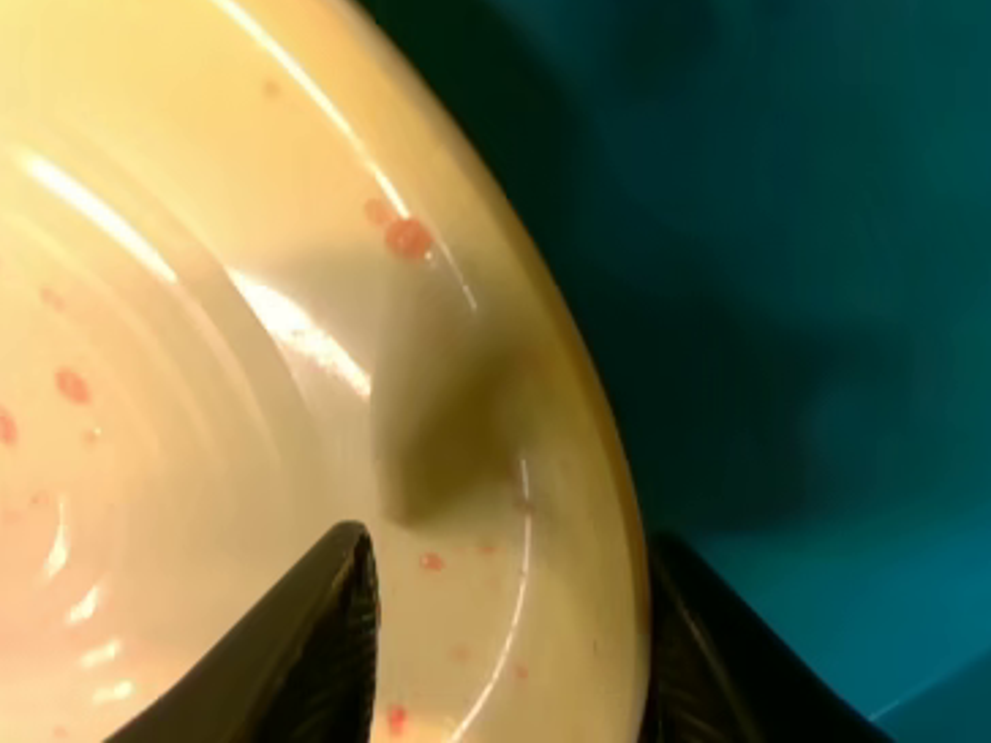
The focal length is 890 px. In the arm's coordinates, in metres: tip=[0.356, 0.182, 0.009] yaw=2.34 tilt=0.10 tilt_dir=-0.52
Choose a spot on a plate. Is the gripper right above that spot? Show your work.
Plate: at (99, 308)
Where the gripper would land: (498, 559)
Error right in the image ≈ -0.042 m
Error up in the image ≈ 0.027 m
Image right, in the arm's axes = (cos(yaw), sin(yaw)) = (cos(2.34), sin(2.34)) = (-0.696, 0.718)
Image up, in the arm's axes = (-sin(yaw), cos(yaw)) = (-0.718, -0.696)
Move = error right × image right + error up × image up = -0.042 × (-0.696, 0.718) + 0.027 × (-0.718, -0.696) = (0.010, -0.049) m
Target = tip + move = (0.356, 0.182) + (0.010, -0.049) = (0.366, 0.133) m
Distance to move = √(0.010² + (-0.049)²) = 0.050 m
Lined up (within 0.02 m)? 0.050 ≥ 0.02, so no
